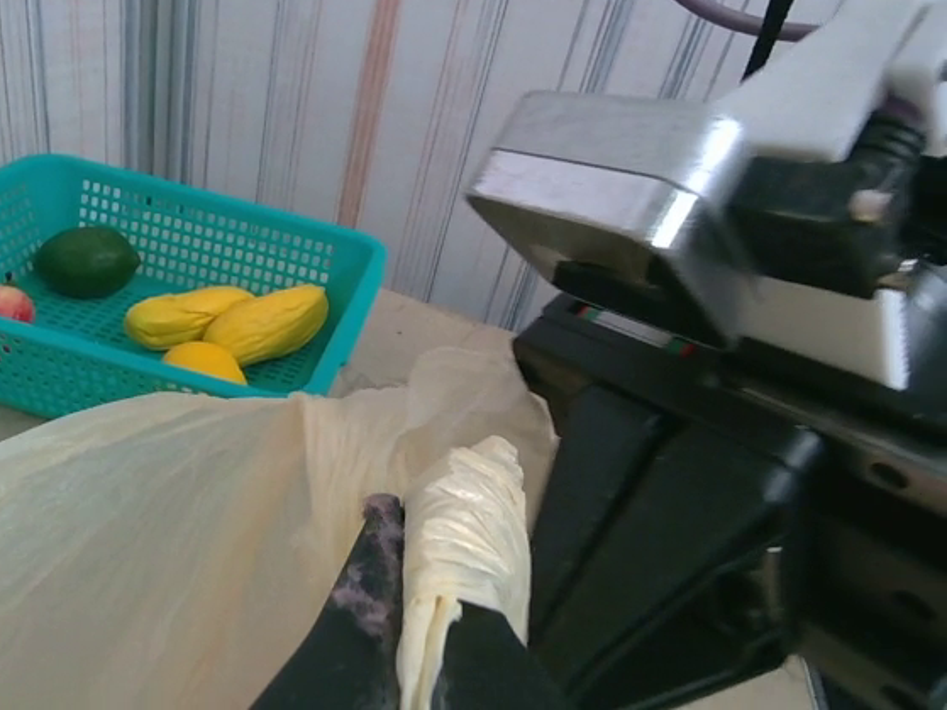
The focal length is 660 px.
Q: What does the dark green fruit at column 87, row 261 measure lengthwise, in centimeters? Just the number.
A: 8.9
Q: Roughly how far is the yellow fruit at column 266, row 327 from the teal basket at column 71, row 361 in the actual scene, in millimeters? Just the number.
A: 169
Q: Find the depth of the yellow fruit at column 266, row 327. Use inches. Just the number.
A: 21.9
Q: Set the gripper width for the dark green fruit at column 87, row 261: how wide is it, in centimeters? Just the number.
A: 6.3
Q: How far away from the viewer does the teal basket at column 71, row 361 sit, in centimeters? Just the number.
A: 41.9
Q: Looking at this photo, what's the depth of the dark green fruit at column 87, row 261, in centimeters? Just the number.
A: 58.2
